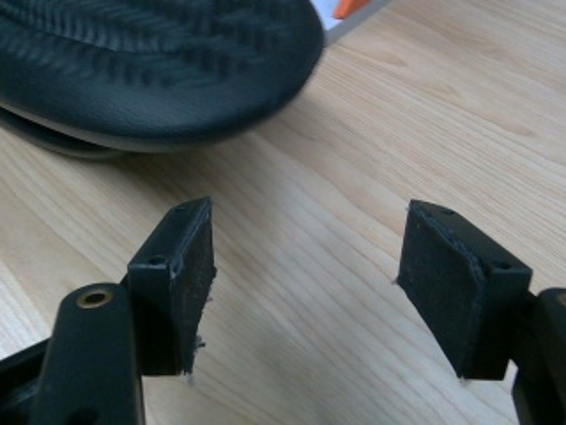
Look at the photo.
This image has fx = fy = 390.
- What's the spatial distance between the ribbed slipper at (126, 61) and point (152, 30)?
- approximately 2.0cm
- Find the distance between point (301, 351) and point (386, 275).
- approximately 4.9cm
- Determine whether the ribbed slipper at (126, 61) is positioned at a distance of less than 22cm from the camera. Write 1 for yes and 0 for no.
- 1
- how much deeper in the frame is point (39, 190) than point (76, 100)
- approximately 7.1cm
- Does the camera see point (386, 275) at a greater distance than point (57, 100)? Write 1 for yes and 0 for no.
- 1
- Can you estimate how far point (39, 190) is from point (57, 100)?
- approximately 8.8cm
